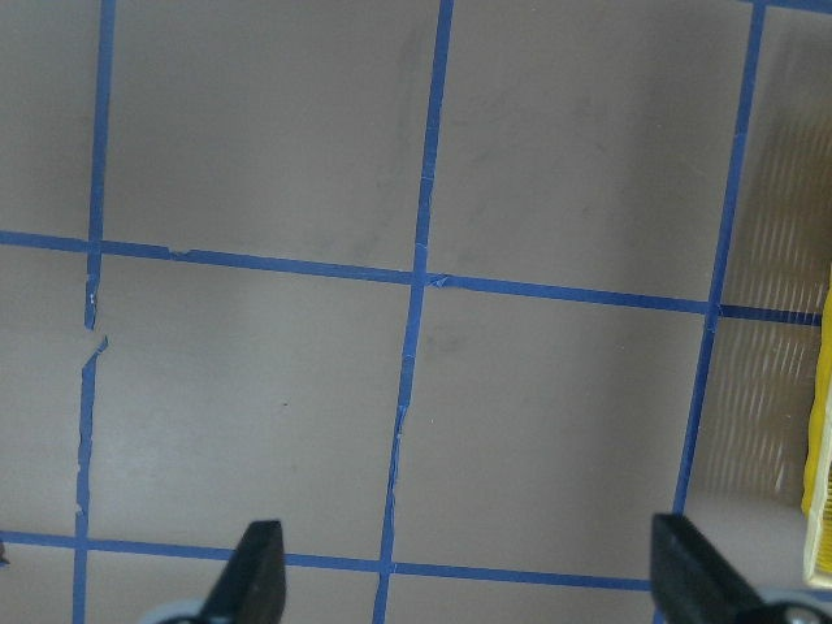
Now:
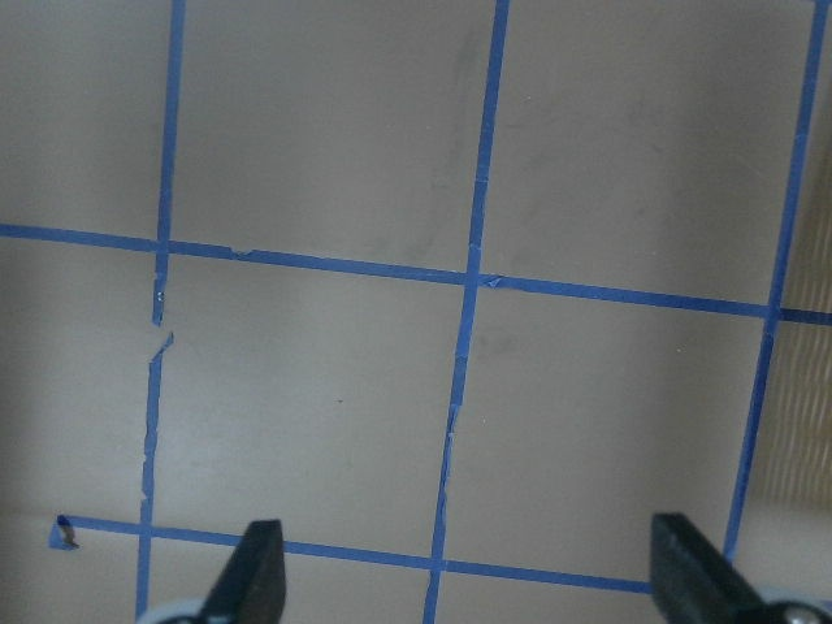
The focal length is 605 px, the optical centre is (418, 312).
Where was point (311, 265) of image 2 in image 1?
[253, 265]
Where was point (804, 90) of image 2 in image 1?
[741, 90]
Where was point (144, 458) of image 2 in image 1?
[79, 468]
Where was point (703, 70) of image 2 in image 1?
[645, 70]
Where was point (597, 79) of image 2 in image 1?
[541, 77]
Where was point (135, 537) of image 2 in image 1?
[71, 551]
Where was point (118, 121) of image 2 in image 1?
[44, 114]
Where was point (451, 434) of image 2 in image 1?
[399, 436]
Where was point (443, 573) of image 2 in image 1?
[392, 576]
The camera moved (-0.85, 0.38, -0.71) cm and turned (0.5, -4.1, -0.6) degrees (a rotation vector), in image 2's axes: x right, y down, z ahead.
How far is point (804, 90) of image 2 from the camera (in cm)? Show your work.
Same point in image 1: (741, 90)
Lens distortion: small
Without the rotation = (741, 90) rotated by (-0.5, 4.1, 0.6) degrees = (800, 90)
Shift in x = 800 - 804 = -4 px, too small to triangulate
Estimated depth ≈ 45.4 cm
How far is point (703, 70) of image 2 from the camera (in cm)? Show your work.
Same point in image 1: (645, 70)
Lens distortion: small
Without the rotation = (645, 70) rotated by (-0.5, 4.1, 0.6) degrees = (698, 72)
Shift in x = 698 - 703 = -5 px, too small to triangulate
Estimated depth ≈ 45.4 cm
